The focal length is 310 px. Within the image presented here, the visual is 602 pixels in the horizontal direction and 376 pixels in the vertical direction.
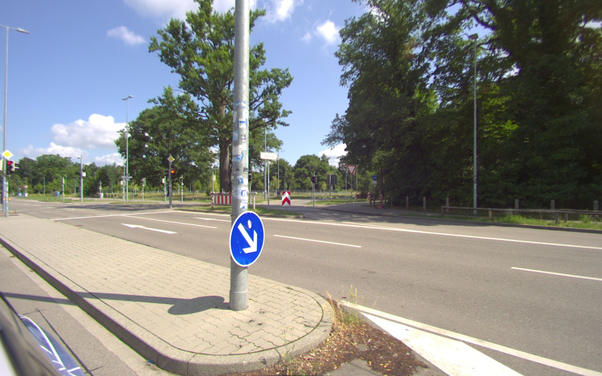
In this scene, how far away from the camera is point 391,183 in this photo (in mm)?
58476

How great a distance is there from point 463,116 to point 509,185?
17.3ft

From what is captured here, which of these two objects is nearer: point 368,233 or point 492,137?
point 368,233

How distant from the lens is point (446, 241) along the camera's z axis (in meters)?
8.35

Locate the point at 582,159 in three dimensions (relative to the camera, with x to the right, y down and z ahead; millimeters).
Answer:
(15714, -1465, 17164)

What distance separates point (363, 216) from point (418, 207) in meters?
5.55

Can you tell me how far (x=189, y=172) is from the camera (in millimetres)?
68196

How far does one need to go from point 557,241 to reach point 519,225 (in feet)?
14.2

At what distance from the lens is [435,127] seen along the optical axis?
65.8ft

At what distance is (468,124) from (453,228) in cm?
1146

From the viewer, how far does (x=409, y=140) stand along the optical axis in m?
23.6

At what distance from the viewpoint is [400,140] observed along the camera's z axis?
21392 mm

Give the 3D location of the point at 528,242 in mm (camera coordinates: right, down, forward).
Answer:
(6052, 1400, 8146)

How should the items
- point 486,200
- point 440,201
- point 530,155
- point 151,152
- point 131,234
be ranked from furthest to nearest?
1. point 151,152
2. point 440,201
3. point 486,200
4. point 530,155
5. point 131,234

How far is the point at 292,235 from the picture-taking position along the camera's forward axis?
386 inches

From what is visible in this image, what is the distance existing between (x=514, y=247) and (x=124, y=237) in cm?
1099

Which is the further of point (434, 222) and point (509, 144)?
point (509, 144)

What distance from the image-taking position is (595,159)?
21210 millimetres

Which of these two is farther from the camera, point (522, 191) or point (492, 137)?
point (492, 137)

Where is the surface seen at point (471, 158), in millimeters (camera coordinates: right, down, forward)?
(12356, -1987, 22112)

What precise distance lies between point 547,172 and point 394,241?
1460 cm

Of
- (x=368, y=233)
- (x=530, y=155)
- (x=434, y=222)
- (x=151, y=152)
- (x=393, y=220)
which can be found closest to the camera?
(x=368, y=233)

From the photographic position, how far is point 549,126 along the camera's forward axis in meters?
17.3
